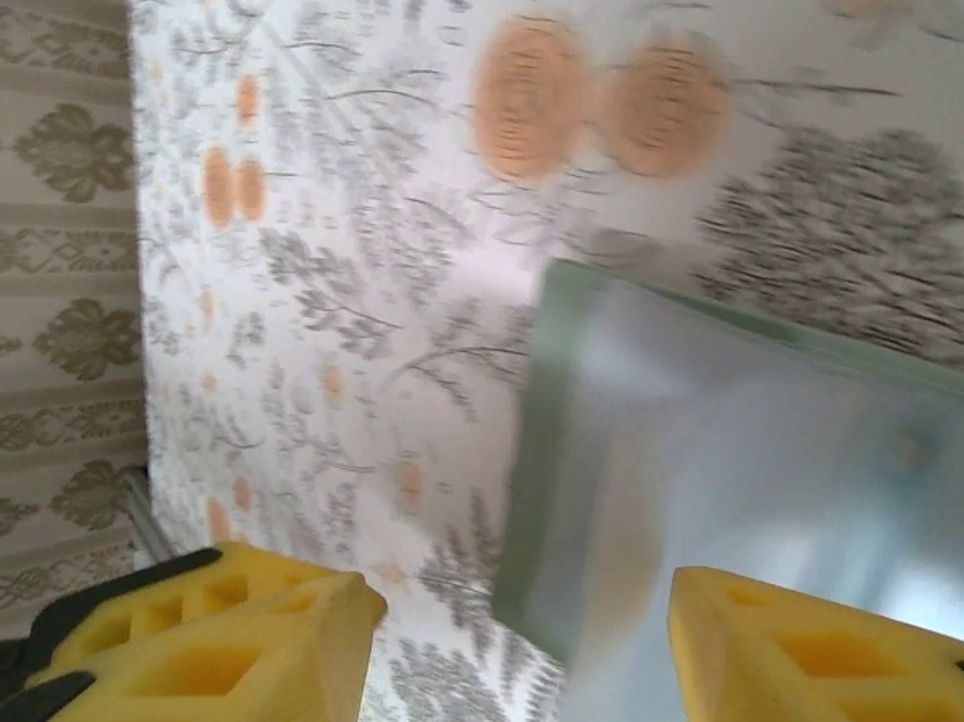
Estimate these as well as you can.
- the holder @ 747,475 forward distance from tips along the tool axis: 1.4 inches
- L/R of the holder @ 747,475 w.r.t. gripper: right
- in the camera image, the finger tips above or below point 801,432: below
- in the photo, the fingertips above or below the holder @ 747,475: below
